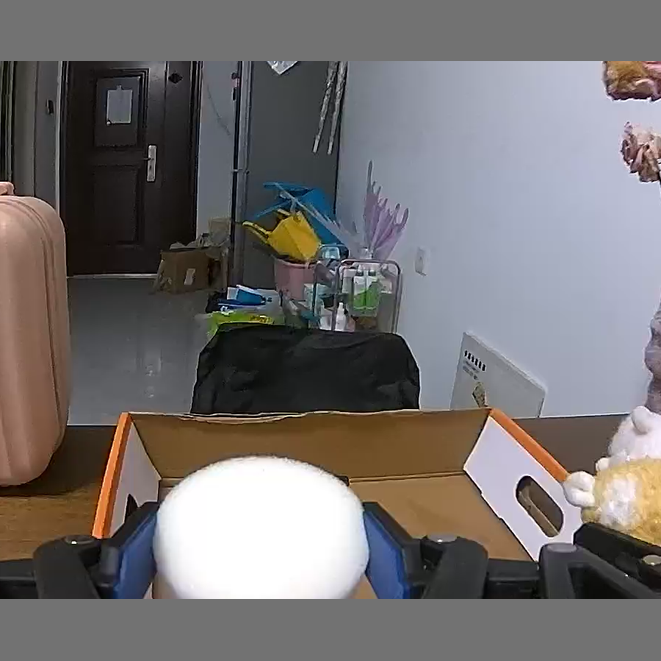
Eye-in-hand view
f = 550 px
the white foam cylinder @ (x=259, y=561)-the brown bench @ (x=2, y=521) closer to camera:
The white foam cylinder.
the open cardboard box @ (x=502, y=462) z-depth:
0.5 metres.
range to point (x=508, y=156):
1.3 metres.
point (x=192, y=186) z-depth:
4.5 metres.
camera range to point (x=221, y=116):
4.3 metres.
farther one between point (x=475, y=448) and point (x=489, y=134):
Point (x=489, y=134).
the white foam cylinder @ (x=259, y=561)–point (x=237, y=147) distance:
2.9 metres.
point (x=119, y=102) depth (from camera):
4.1 metres.
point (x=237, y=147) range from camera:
2.8 metres.
